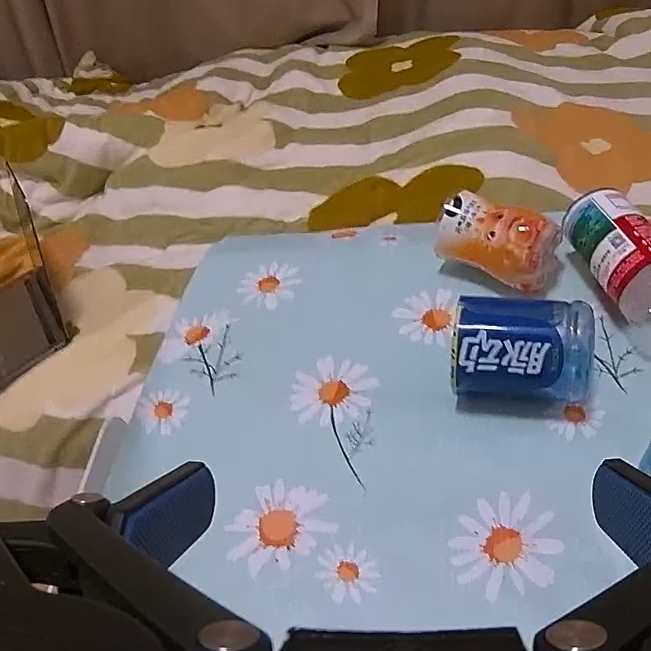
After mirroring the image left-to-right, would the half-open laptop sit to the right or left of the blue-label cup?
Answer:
Right.
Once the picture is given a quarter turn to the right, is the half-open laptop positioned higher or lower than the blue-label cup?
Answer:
Higher.
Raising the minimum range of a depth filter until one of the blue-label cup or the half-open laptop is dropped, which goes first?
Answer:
The blue-label cup.
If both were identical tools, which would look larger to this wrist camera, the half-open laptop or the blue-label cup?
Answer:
The blue-label cup.
